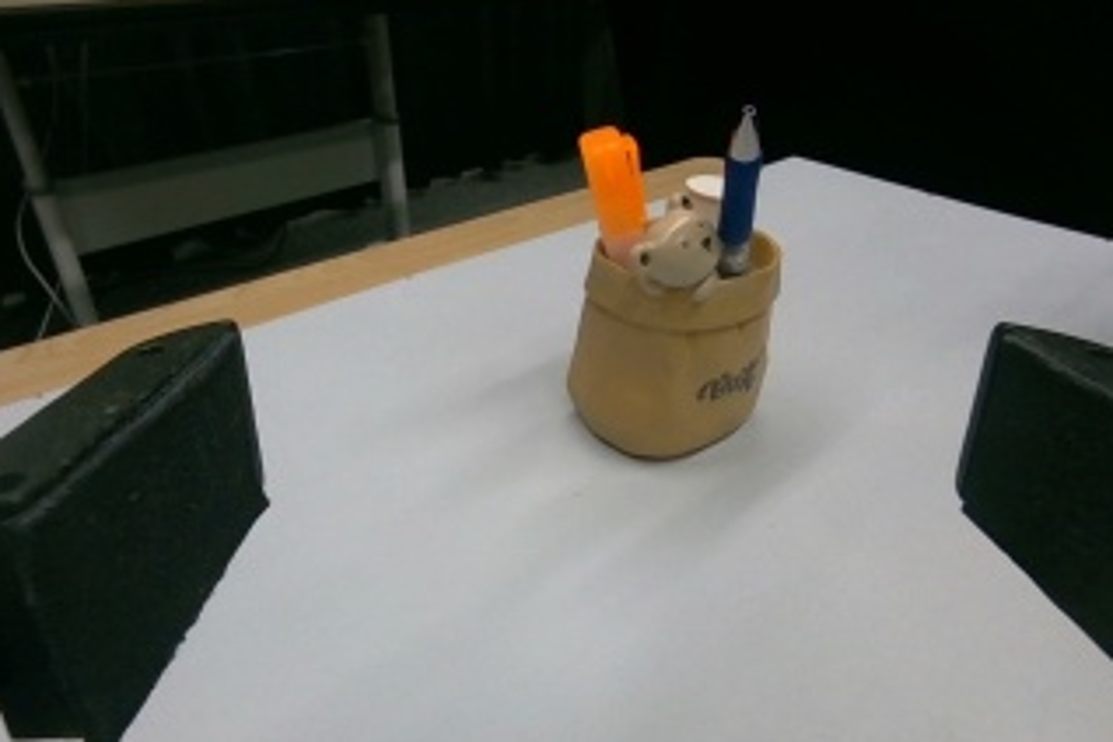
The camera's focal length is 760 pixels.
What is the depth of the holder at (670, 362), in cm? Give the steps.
True span ≈ 7.3 cm
Edges: (583, 325), (763, 355)
Apparent span = sqrt((763 - 583)^2 + (355 - 325)^2) = 182 px
Depth = focal length * true span / apparent span = 760 * 7.3 / 182 = 30.5 cm
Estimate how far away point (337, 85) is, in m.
2.111
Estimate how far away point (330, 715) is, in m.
0.216
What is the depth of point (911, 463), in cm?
31.4
